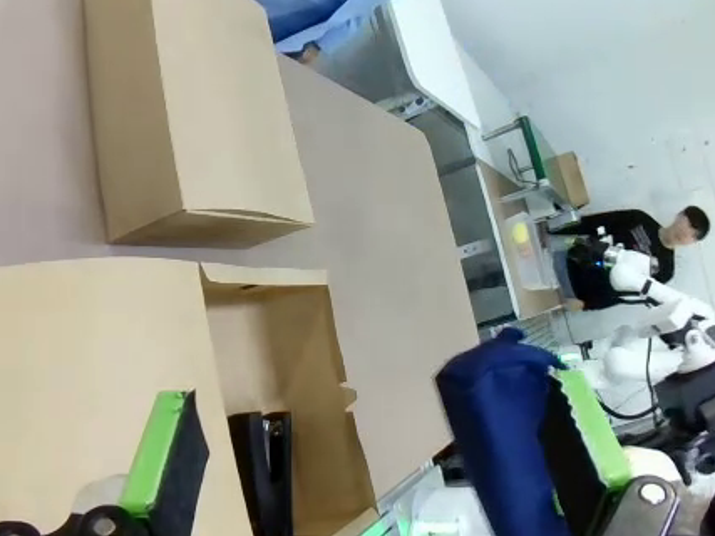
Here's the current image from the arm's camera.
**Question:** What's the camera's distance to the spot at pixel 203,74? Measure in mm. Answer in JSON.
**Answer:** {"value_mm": 464}

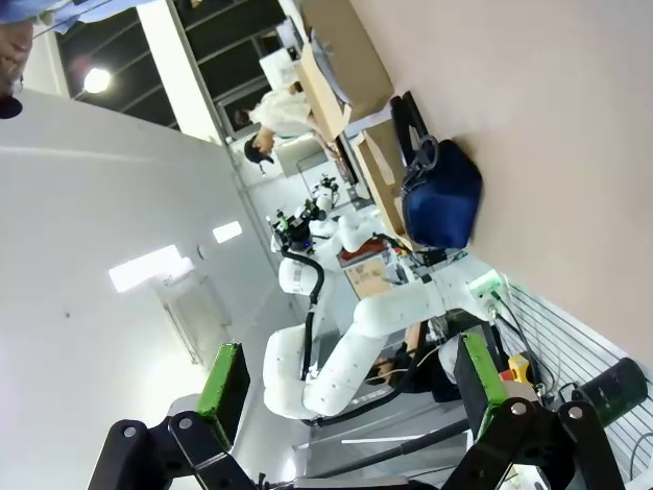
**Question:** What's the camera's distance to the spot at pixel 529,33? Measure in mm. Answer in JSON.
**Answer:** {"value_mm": 207}

